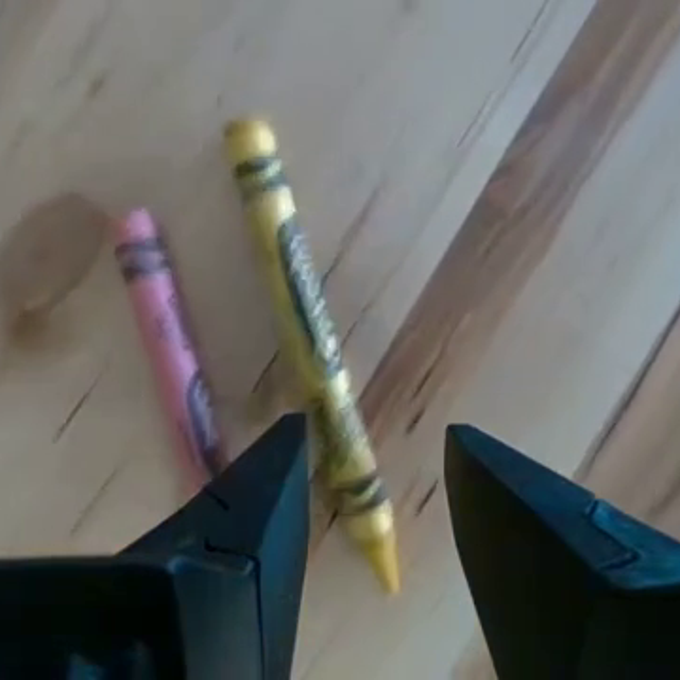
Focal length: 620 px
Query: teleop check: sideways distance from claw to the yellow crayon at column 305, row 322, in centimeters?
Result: 1.6 cm to the left
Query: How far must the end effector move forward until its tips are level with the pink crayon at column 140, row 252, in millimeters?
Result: ~19 mm
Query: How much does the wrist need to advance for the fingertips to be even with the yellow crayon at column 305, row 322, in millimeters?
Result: ~16 mm
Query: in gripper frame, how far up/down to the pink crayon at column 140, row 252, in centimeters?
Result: 3.1 cm up
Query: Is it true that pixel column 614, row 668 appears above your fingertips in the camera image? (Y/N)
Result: N
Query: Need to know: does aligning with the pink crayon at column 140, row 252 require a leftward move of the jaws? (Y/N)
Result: Y
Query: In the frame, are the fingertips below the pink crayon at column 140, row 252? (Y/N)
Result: Y
